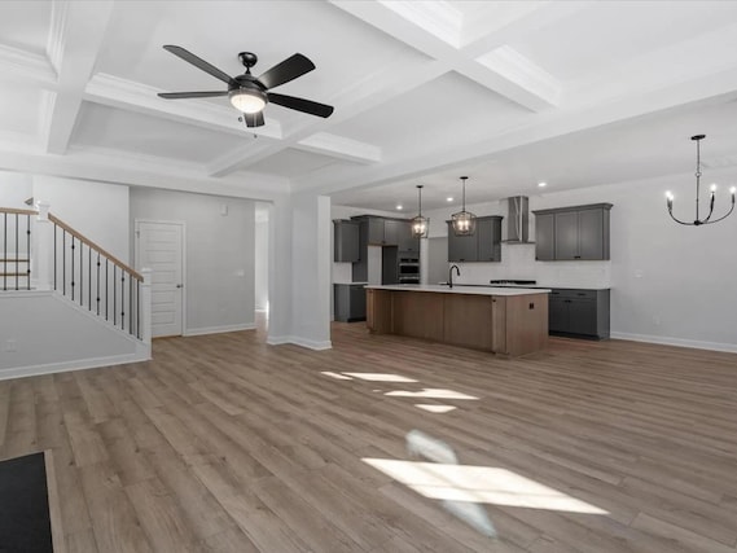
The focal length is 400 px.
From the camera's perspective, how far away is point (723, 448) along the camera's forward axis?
9.26 feet

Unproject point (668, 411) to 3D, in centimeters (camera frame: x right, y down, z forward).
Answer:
(263, 118, 357)

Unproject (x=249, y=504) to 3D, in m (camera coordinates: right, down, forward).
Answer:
(-0.64, 1.21, 2.14)

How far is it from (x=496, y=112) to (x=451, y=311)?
11.2 feet

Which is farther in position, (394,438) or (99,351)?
(99,351)

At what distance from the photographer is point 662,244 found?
22.3 ft

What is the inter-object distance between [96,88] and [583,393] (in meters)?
5.28

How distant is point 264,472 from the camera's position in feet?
8.16

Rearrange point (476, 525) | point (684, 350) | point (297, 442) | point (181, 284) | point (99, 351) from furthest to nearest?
point (181, 284)
point (684, 350)
point (99, 351)
point (297, 442)
point (476, 525)

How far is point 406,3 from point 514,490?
9.35ft

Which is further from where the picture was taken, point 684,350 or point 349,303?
point 349,303

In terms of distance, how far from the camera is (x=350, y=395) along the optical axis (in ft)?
13.2

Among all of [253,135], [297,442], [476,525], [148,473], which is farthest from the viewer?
[253,135]

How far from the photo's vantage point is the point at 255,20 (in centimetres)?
261

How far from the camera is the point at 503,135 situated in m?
4.08

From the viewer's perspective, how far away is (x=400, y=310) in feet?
24.7

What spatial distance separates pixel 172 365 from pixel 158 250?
10.0 feet

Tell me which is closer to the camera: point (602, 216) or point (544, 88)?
point (544, 88)

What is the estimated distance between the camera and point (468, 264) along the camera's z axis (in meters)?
9.54

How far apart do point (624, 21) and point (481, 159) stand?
74.7 inches

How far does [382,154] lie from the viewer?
17.9ft

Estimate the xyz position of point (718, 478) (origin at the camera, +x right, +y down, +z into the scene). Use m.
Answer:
(2.08, 1.20, 2.43)

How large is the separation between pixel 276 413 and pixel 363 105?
2.84m
